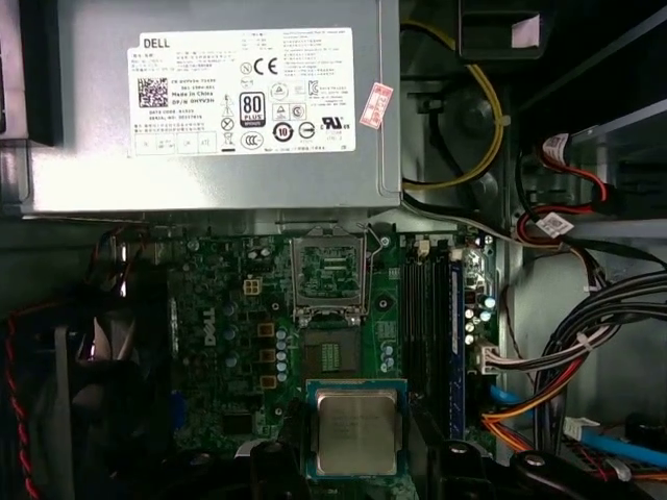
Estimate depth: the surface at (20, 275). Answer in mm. The camera is 166 mm from the surface at (20, 275).
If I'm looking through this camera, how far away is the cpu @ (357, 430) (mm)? Around 150 mm.
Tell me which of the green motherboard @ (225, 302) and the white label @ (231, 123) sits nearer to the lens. The white label, by the look of it.
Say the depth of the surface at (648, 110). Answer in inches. About 6.8 in from the camera.
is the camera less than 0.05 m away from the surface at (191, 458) No
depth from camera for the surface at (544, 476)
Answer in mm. Looks like 99 mm.
